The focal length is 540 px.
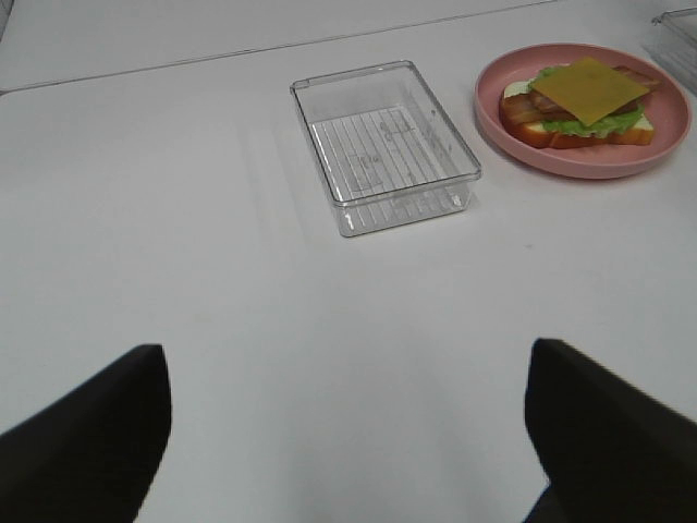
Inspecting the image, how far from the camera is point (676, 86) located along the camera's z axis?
0.551m

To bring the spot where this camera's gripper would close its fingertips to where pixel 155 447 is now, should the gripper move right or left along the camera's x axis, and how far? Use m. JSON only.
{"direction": "left", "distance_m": 0.039}

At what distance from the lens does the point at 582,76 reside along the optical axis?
0.561 metres

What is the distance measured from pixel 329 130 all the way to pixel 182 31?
11.86 inches

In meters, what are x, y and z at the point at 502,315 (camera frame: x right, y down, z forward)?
(0.121, 0.061, 0.419)

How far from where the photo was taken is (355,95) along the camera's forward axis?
23.00 inches

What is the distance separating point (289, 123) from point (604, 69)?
1.107ft

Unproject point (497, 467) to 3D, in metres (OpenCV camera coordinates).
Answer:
(0.095, 0.146, 0.344)

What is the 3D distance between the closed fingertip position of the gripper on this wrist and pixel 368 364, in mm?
281

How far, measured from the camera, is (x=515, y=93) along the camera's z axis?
0.569 meters

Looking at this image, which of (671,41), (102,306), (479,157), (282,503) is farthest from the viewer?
(671,41)

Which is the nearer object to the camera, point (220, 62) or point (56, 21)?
point (220, 62)

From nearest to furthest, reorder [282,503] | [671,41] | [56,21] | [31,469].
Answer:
[31,469] < [282,503] < [671,41] < [56,21]

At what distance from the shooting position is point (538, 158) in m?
0.511

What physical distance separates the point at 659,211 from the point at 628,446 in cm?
47.1

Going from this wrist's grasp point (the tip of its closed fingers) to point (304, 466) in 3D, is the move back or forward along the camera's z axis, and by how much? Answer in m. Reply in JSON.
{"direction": "forward", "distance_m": 0.227}

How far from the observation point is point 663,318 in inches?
16.24

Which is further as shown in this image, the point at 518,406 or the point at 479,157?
the point at 479,157

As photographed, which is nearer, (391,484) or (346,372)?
(391,484)

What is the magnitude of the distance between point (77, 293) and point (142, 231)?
7.7 cm

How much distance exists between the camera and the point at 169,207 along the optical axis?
0.510 m

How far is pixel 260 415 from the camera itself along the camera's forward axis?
372 millimetres

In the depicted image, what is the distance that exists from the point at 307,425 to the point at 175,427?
9.0cm

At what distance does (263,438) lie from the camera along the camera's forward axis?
0.361 meters

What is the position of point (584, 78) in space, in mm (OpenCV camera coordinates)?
(244, -163, 558)

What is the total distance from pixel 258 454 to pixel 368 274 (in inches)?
6.53

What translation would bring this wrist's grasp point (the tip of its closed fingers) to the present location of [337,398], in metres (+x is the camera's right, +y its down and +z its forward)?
(-0.007, 0.081, 0.257)
